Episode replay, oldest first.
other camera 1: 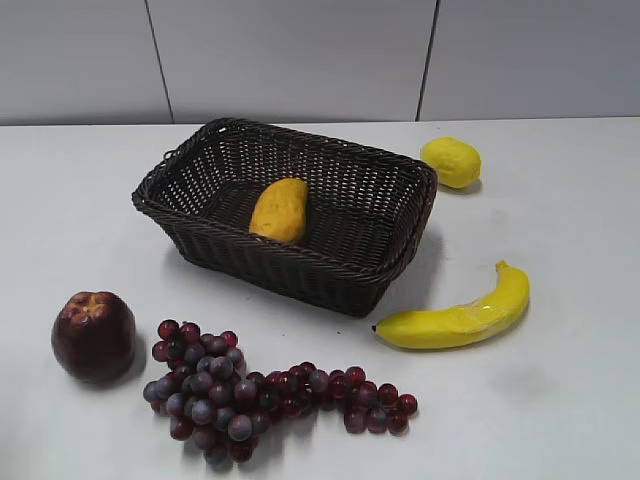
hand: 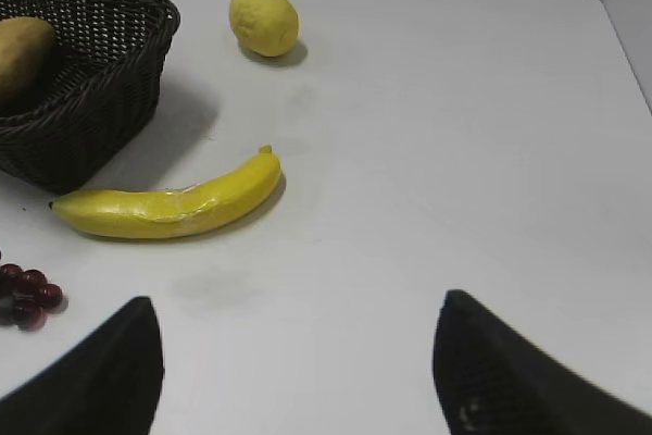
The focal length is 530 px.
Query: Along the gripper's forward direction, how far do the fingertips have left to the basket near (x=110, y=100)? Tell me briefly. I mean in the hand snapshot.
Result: 28.4 cm or so.
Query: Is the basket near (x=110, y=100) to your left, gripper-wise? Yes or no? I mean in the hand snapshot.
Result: yes
